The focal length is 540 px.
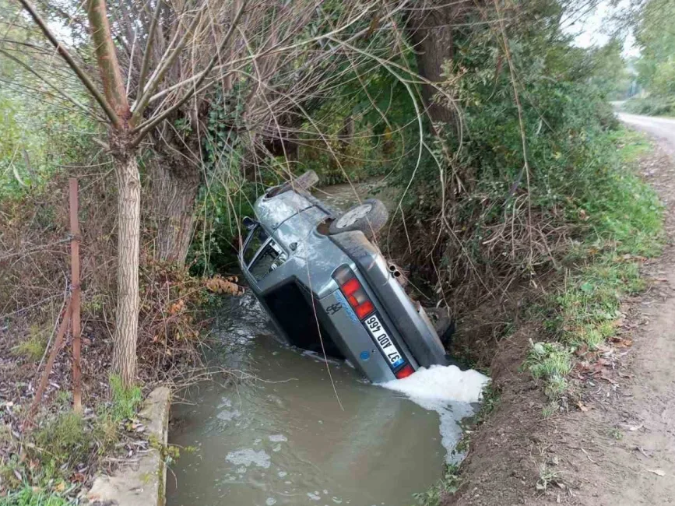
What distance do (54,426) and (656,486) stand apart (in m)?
4.18

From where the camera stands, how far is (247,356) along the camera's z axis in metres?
7.44

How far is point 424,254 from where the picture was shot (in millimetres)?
8672

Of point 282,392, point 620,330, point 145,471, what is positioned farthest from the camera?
point 282,392

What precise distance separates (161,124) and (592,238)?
5.52m

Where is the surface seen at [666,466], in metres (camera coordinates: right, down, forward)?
(2.24, 1.46, 3.77)

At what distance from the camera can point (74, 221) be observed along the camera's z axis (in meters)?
3.96

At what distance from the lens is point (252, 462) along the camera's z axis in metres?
5.05

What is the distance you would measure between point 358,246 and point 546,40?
188 inches

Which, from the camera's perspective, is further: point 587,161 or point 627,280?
point 587,161

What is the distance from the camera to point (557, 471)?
3.80 meters

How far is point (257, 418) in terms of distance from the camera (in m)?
5.81

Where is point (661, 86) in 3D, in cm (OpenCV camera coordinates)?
(1597, -825, 2732)

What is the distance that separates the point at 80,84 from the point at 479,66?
17.2 feet

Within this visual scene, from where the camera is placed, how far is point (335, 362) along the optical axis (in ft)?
23.2

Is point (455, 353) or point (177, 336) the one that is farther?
point (455, 353)

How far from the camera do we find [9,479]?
11.4ft

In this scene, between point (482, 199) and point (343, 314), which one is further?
point (482, 199)

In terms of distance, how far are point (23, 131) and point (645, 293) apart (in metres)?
8.10

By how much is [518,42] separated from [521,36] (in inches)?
12.7

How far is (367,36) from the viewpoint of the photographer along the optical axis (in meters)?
6.54

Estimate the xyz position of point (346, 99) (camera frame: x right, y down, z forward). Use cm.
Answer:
(14, -236, 829)

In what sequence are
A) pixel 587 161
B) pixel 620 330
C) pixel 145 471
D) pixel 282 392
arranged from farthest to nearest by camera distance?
pixel 587 161 > pixel 282 392 > pixel 620 330 > pixel 145 471
